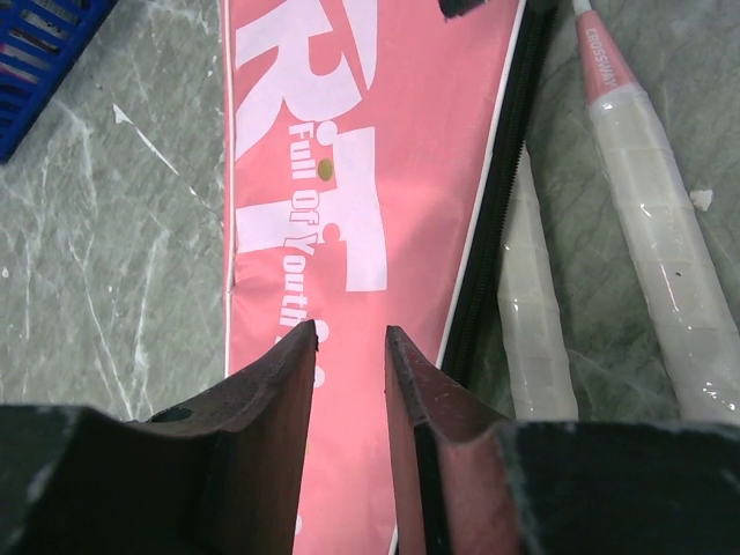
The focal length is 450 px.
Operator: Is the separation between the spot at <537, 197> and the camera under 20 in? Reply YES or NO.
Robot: YES
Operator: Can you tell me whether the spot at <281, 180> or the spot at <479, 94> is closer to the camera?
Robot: The spot at <479, 94>
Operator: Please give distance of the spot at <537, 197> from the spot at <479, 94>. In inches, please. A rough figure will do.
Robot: 2 in
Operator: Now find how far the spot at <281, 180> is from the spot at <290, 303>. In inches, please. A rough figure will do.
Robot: 3 in
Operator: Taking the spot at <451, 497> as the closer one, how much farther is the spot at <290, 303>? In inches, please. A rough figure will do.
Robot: 8 in
